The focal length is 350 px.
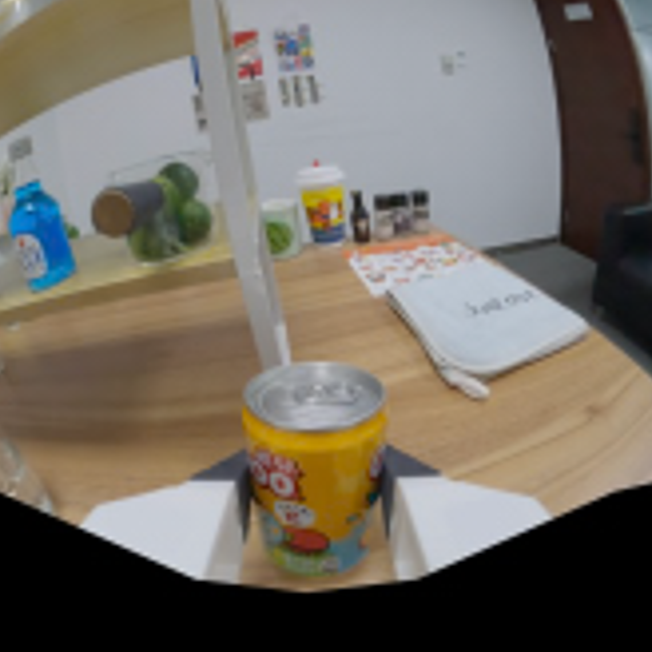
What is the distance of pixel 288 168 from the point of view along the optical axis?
1.799m

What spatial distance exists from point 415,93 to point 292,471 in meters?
2.203

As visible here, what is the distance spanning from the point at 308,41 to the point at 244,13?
414 millimetres

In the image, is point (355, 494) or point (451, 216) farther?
point (451, 216)

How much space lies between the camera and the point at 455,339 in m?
0.314

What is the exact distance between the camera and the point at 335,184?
0.561 meters

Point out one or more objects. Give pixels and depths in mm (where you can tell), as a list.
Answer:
- wooden table (161, 379): 342 mm
- white cloth bag (479, 320): 336 mm
- clear acrylic shelf post (240, 153)
- brown door (582, 53)

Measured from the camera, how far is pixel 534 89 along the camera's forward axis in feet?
5.733

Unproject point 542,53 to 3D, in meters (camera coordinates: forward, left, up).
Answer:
(1.593, -1.744, 1.985)

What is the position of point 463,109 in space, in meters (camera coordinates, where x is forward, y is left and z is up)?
(1.778, -0.910, 1.347)

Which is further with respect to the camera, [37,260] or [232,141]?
[37,260]

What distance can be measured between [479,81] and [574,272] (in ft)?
4.763

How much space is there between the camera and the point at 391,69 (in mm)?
1596

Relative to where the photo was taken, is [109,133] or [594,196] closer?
[109,133]

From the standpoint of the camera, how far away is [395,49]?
1.533 m

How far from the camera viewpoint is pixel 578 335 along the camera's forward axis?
300mm

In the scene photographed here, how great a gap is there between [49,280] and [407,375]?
0.966ft

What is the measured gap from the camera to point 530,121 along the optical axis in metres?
1.874
